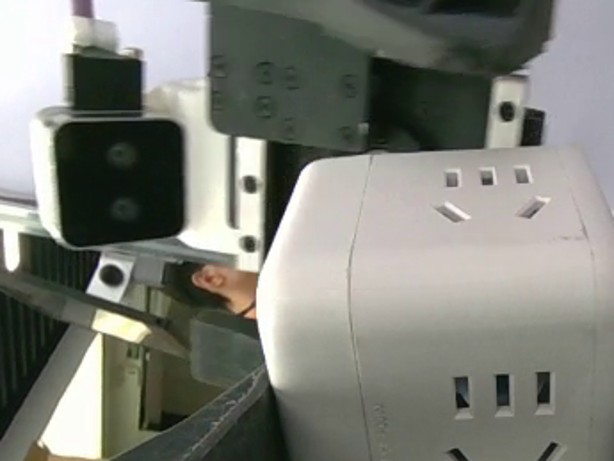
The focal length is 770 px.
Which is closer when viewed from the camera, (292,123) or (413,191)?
(413,191)

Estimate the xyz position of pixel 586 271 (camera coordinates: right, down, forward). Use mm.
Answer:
(40, 6, 107)

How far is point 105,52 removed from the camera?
0.884 feet

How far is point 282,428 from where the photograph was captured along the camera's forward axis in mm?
128

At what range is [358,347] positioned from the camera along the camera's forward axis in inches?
4.52

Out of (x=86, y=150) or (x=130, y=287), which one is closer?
(x=86, y=150)

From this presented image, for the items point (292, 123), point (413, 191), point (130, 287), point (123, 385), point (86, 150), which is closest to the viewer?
point (413, 191)

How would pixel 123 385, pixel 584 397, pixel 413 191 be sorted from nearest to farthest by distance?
pixel 584 397, pixel 413 191, pixel 123 385

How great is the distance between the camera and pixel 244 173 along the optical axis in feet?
0.837

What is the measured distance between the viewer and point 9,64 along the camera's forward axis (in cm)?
78.5

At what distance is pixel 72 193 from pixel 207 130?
4.5cm

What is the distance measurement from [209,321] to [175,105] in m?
0.072

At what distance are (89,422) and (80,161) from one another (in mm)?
3766

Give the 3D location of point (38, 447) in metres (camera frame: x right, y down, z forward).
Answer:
(-1.178, 0.986, 3.711)

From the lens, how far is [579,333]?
0.107 metres

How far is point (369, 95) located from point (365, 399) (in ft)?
0.413

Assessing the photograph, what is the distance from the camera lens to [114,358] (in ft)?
12.917

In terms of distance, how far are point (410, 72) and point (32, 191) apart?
0.689m

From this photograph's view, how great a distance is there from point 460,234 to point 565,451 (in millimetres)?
39

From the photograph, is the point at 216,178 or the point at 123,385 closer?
the point at 216,178

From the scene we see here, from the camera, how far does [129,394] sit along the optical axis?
387.4cm

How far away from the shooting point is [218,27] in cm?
23.6

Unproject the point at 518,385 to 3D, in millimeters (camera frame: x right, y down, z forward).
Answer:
(32, 24, 113)
